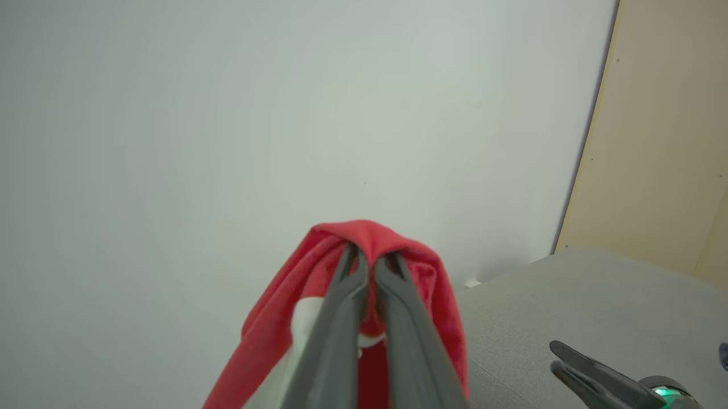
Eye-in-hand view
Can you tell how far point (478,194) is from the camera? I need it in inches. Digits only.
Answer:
41.3
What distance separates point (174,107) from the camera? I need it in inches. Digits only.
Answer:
17.9
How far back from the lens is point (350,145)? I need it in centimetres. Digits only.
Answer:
67.0
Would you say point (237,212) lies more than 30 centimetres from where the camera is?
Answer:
yep
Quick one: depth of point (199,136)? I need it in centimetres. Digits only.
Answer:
48.7
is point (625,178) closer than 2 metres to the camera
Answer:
yep
